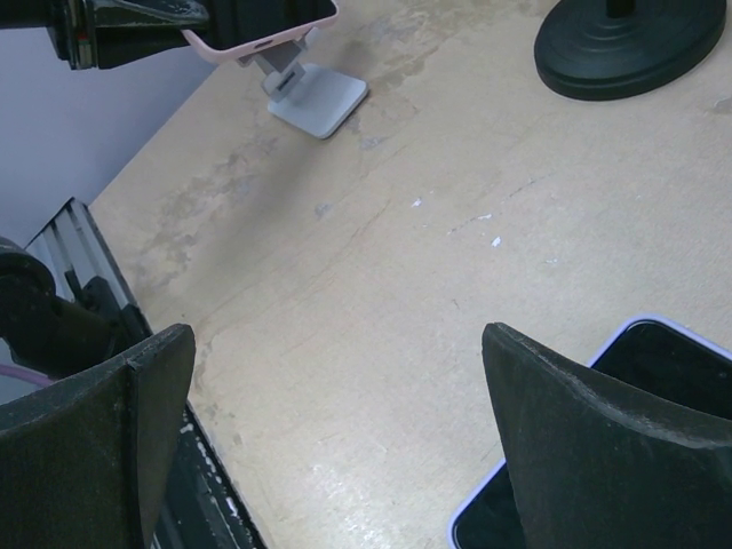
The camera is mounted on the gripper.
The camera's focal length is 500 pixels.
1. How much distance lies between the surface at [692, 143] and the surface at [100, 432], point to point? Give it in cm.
32.4 cm
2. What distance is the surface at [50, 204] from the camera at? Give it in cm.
61.8 cm
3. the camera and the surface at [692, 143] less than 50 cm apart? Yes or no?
yes
